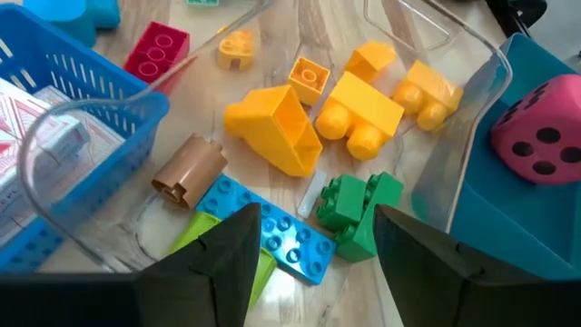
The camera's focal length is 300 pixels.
The camera sees the point at x=190, y=279 at a depth of 2.0 in.
The green brick at x=357, y=211 lies at roughly 8.0 in from the camera.
Seen from the camera, the blue plate brick at x=271, y=230 lies at a depth of 7.9 in.
The point at x=413, y=115 appears at a camera distance of 11.9 in.
From the viewpoint of this photo, the point at x=20, y=270 is 5.6 in away.
Of the two, the point at x=185, y=104 and the point at x=299, y=282, the farther is the point at x=185, y=104.
